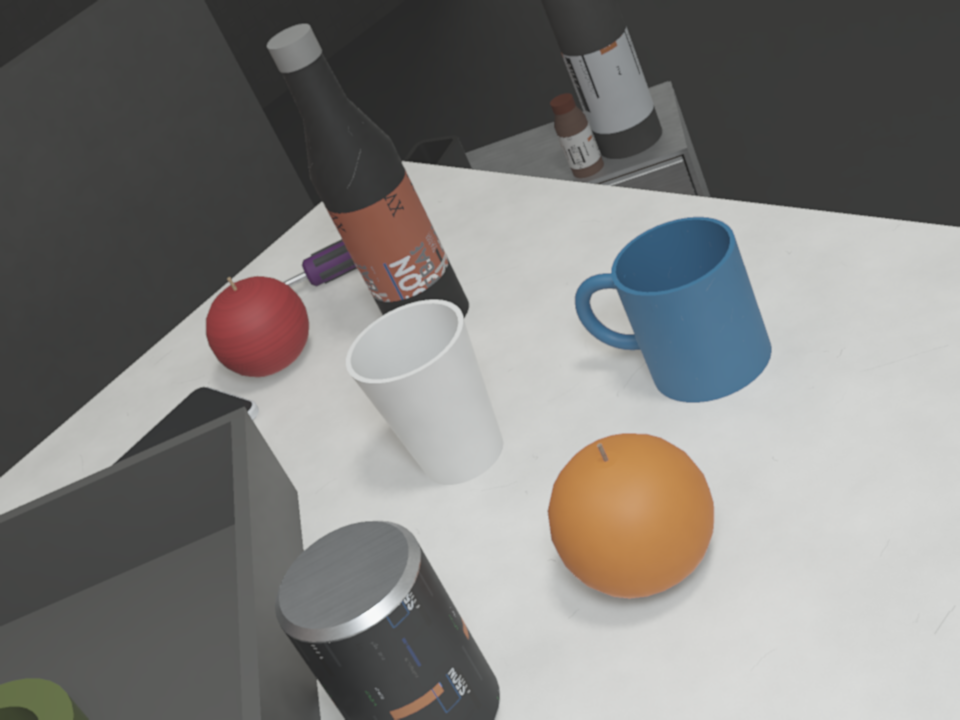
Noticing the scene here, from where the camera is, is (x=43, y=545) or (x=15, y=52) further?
(x=15, y=52)

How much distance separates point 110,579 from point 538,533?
299mm

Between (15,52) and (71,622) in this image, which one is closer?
(71,622)

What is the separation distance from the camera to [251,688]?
2.175 ft

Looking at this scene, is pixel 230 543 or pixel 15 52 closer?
pixel 230 543

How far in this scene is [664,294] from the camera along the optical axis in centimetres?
77.4

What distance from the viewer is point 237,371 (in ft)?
3.307

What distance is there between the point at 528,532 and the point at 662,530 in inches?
5.29

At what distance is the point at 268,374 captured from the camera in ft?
3.325

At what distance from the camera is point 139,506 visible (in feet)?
2.879

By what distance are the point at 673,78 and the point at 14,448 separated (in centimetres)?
195.6

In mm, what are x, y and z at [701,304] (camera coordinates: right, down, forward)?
(123, -31, 778)

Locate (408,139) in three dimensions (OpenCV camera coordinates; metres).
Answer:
(-0.162, -0.498, 3.158)

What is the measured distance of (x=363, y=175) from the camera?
35.74 inches

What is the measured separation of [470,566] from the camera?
78.5 cm

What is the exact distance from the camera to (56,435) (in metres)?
1.083

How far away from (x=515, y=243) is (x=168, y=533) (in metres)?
0.336
